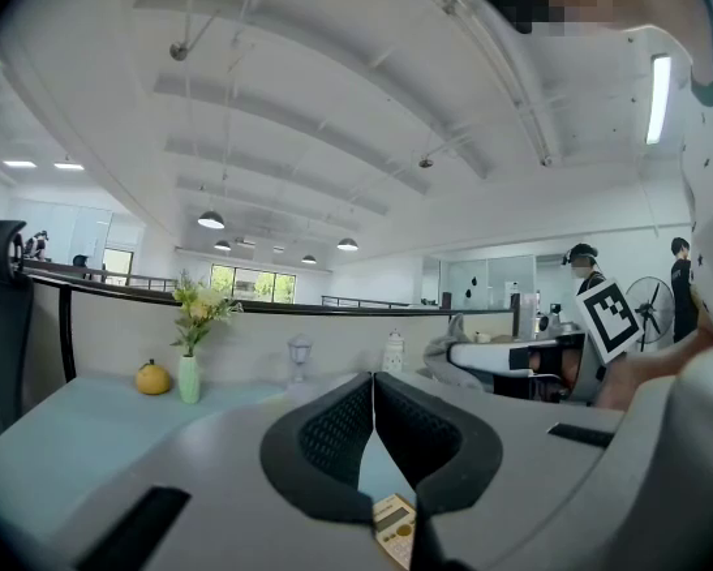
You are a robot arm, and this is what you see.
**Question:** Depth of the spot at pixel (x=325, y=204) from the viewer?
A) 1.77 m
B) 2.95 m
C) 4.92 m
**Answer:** C

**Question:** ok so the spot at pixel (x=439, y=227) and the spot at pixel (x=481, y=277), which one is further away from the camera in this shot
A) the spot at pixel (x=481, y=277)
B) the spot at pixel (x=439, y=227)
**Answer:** A

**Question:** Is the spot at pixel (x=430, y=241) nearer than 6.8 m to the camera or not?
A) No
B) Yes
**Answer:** B

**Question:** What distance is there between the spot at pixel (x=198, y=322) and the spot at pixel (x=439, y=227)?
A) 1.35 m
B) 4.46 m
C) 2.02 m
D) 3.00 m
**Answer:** B

